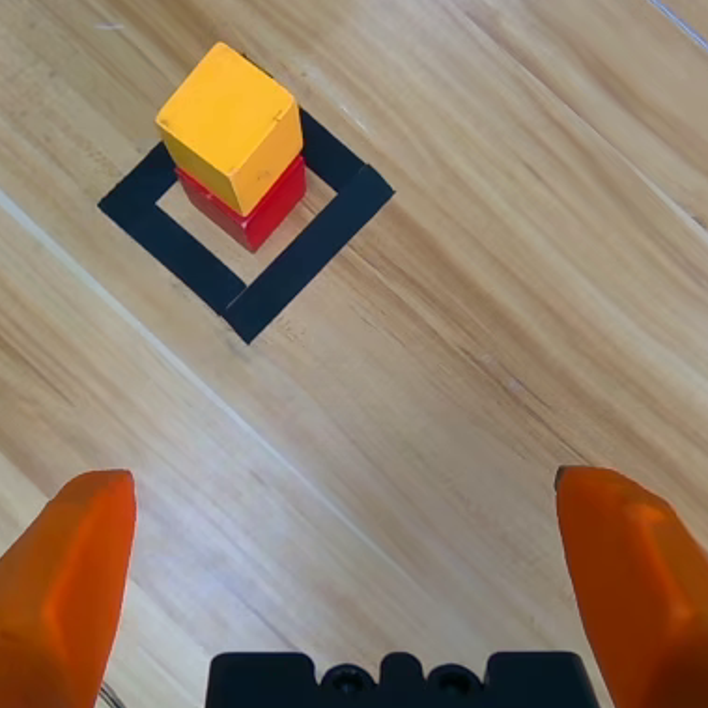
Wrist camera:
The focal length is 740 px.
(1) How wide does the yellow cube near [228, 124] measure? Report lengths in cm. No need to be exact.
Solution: 5
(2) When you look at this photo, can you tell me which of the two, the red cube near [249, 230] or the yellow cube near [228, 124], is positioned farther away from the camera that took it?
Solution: red cube
